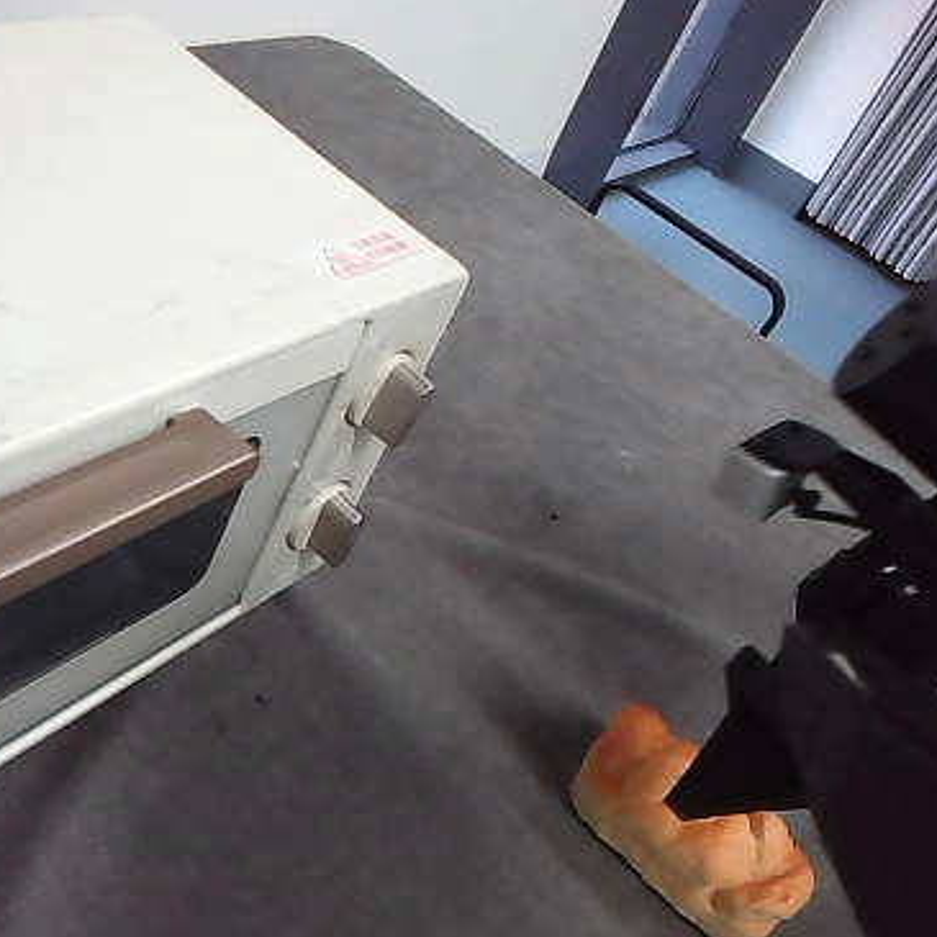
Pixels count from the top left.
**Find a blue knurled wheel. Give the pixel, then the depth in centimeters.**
Not in this picture.

**Point to the bread, then give the depth in centimeters.**
(686,833), 49.3 cm

